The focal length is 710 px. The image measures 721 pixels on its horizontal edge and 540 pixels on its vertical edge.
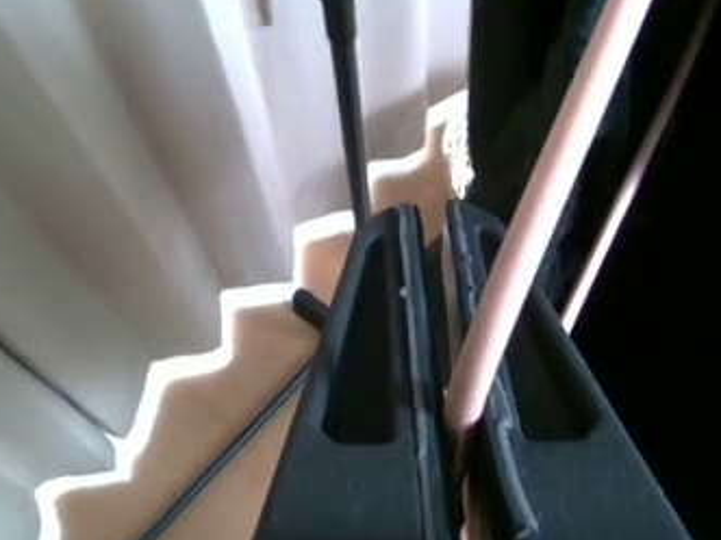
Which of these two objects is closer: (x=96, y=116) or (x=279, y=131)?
(x=96, y=116)

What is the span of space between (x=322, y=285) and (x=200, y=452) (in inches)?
14.40

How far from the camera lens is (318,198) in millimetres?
1276

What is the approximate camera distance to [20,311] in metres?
0.862

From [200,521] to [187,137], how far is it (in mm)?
610

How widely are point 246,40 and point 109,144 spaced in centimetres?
21.3

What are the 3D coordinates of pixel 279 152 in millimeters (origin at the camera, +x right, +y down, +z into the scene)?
(-125, -181, 1097)

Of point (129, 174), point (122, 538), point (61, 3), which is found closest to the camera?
point (61, 3)

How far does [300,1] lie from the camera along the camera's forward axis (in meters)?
0.920

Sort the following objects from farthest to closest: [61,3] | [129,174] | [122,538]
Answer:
1. [122,538]
2. [129,174]
3. [61,3]

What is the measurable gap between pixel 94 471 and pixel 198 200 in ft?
1.575

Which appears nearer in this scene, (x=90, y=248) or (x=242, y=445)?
(x=90, y=248)

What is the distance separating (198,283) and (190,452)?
0.287 meters

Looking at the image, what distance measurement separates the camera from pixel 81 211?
85.5cm

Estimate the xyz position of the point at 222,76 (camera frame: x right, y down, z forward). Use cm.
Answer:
(-17.1, -24.1, 88.5)

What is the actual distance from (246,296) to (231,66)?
51.6 centimetres

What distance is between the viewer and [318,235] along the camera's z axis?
137.3cm

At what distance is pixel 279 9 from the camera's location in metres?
0.895

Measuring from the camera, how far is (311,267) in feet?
4.426

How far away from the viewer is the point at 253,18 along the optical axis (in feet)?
2.852

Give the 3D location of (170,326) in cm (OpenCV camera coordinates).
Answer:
(-30.1, 9.0, 113.6)

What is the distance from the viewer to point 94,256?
92.0cm

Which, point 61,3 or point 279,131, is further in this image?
point 279,131
